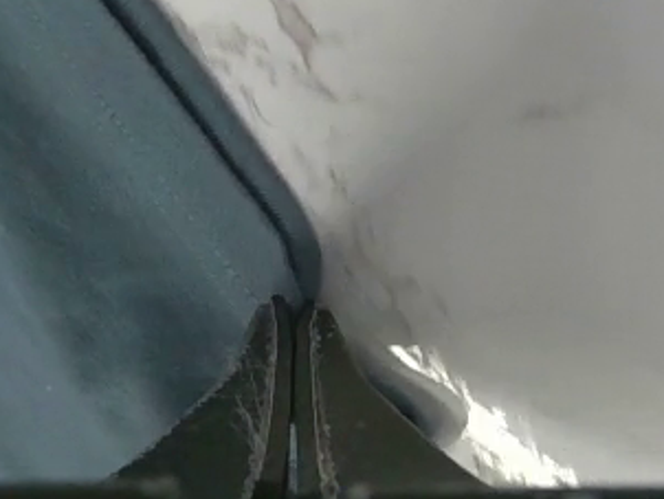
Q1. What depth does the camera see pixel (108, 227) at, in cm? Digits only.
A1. 16

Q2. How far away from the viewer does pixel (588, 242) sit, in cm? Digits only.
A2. 12

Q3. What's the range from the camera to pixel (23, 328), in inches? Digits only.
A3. 7

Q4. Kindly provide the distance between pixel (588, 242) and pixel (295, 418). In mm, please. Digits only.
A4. 51

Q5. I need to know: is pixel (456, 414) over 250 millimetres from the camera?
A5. No

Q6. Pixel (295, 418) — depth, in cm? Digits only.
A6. 10

